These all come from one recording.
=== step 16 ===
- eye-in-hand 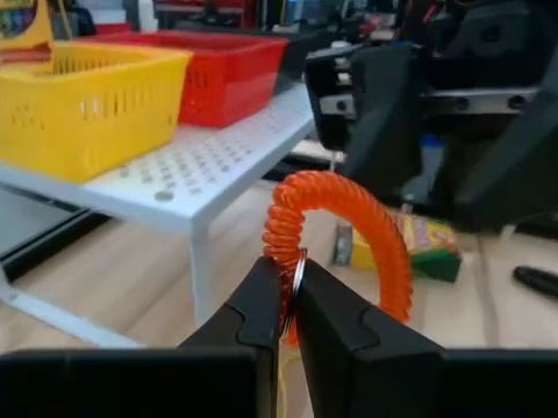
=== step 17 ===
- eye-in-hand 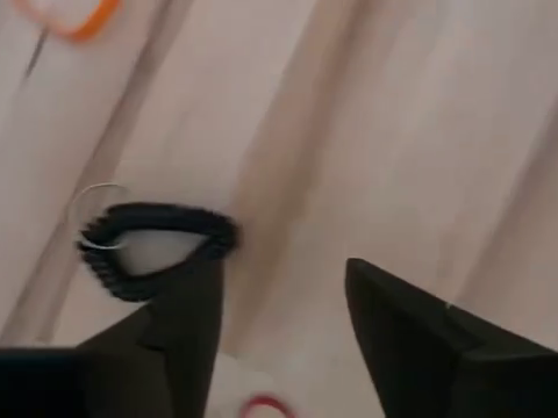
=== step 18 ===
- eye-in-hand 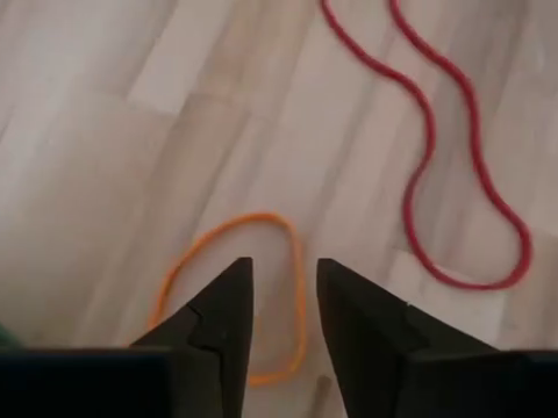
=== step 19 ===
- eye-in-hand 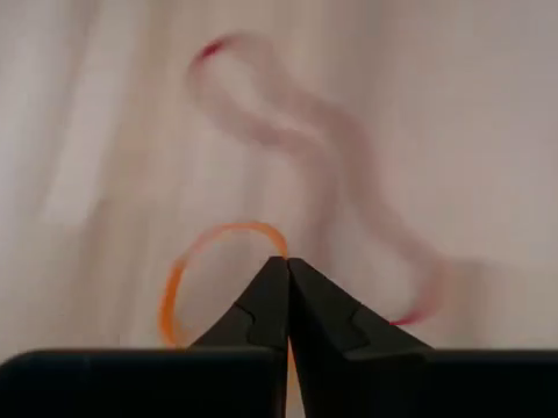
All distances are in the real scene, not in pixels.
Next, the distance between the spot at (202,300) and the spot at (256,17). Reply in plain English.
The estimated distance from the spot at (256,17) to the spot at (202,300) is 12.9 centimetres.
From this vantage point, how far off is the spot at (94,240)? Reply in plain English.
The camera depth at the spot at (94,240) is 14.9 centimetres.
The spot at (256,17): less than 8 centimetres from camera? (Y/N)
N
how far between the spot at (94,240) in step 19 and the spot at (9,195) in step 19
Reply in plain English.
A string stretched from the spot at (94,240) in step 19 to the spot at (9,195) in step 19 would measure 4.5 centimetres.
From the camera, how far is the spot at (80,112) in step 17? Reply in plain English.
The spot at (80,112) in step 17 is at a depth of 13.7 centimetres.
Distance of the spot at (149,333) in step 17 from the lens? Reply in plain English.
The distance between the lens and the spot at (149,333) in step 17 is 6.3 centimetres.
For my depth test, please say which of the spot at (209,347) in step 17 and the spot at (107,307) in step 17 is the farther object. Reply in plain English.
For the spot at (209,347) in step 17 versus the spot at (107,307) in step 17, the deeper object is the spot at (107,307) in step 17.
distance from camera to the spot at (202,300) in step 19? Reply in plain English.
Measured from the camera, the spot at (202,300) in step 19 is 14.4 centimetres away.
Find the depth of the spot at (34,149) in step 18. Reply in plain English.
The estimated depth of the spot at (34,149) in step 18 from the camera is 14.0 centimetres.
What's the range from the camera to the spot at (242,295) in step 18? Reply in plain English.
The estimated depth of the spot at (242,295) in step 18 from the camera is 8.3 centimetres.
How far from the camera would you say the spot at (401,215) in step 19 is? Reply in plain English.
The camera depth at the spot at (401,215) in step 19 is 15.2 centimetres.
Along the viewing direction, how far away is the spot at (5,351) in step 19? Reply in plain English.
The spot at (5,351) in step 19 is at a depth of 13.9 centimetres.
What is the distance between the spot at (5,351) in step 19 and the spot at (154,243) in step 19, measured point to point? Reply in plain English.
The vector from the spot at (5,351) in step 19 to the spot at (154,243) in step 19 has a length of 7.1 centimetres.
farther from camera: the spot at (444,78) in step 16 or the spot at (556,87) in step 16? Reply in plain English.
Of the spot at (444,78) in step 16 and the spot at (556,87) in step 16, the one with the larger depth is the spot at (444,78) in step 16.
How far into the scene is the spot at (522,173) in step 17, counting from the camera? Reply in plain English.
The spot at (522,173) in step 17 sits 13.9 centimetres from the camera.
